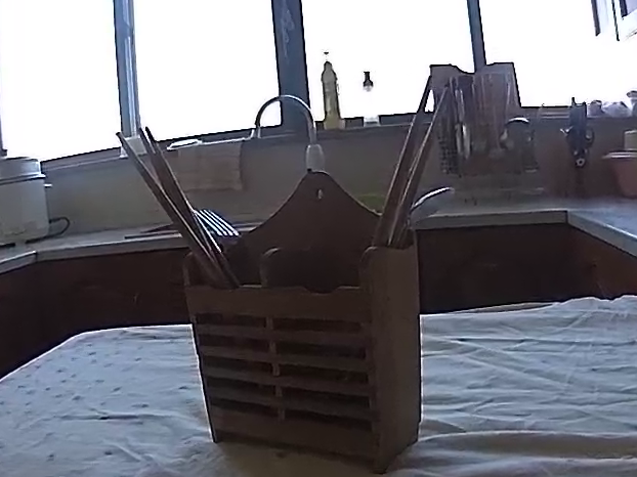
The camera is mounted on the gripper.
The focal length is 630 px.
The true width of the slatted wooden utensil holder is 15.4 centimeters.
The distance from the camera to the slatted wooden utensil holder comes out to 38.9 centimeters.
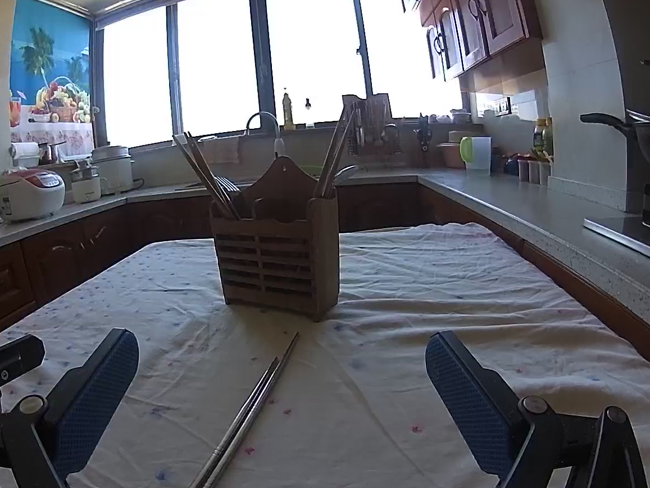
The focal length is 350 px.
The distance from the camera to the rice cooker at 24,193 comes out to 111.9 centimeters.
